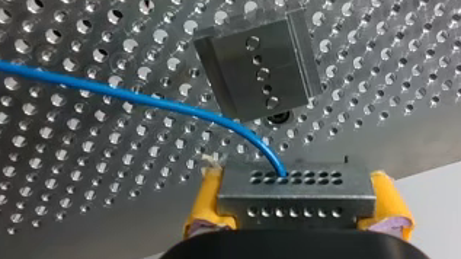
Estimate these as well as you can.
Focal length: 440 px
> If you use the worktop at 434,26 as a reference, is the holder at 259,66 on the left or the right in the photo?
(a) right
(b) left
b
> Should the worktop at 434,26 go down or up in the frame in order to reach the holder at 259,66?
(a) up
(b) down
b
> which direction in depth does the holder at 259,66 travel to get to the worktop at 434,26: farther from the camera or closer to it?
(a) farther
(b) closer
a
> Does the holder at 259,66 measure less than 2.1 cm in width?
(a) No
(b) Yes
a
